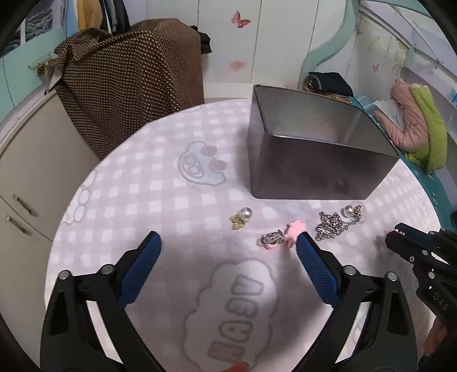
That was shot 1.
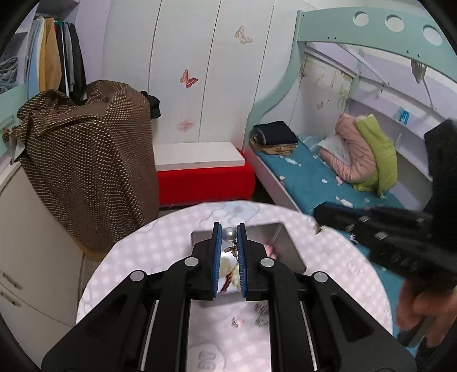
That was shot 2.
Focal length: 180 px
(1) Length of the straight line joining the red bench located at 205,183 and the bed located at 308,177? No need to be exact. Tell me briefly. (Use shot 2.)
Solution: Just about 27 in.
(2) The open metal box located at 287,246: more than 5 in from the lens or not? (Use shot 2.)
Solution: Yes
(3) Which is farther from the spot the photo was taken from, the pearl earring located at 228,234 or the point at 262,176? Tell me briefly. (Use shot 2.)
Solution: the point at 262,176
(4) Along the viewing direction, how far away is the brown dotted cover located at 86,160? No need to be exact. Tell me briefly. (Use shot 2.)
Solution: Close to 16 in.
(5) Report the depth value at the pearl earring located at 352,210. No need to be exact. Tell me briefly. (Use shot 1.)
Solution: Estimated at 5 in.
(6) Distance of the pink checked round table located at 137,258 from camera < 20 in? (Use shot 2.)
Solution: Yes
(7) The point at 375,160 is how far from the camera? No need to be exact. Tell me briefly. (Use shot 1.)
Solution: Looks like 4 in.
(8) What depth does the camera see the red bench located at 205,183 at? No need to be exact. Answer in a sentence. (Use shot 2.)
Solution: That's 45 in.
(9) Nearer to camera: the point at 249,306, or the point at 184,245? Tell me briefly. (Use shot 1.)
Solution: The point at 249,306, I think.
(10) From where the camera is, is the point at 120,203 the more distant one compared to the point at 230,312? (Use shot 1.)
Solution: Yes
